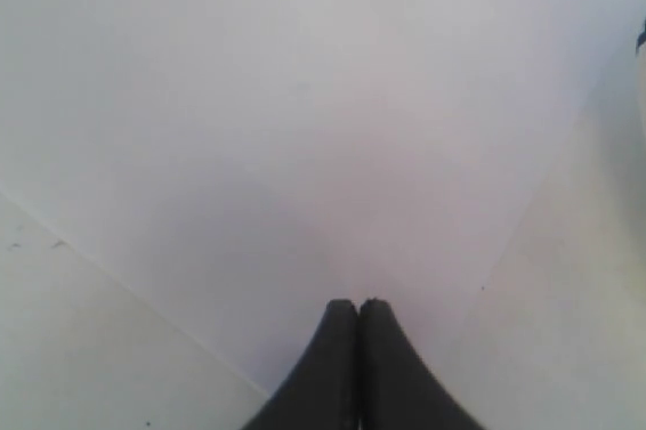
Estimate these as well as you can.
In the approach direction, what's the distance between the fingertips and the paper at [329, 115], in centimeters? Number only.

4.2

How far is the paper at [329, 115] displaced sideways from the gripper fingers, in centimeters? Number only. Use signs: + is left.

0.7

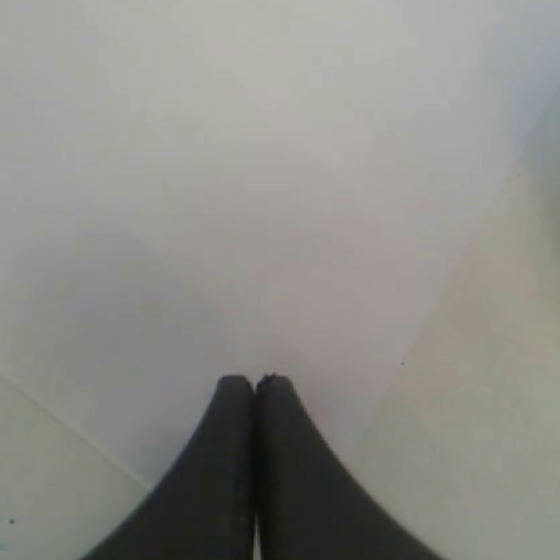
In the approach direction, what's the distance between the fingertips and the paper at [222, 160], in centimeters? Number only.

4.2

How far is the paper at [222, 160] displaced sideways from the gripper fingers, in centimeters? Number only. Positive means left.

0.7

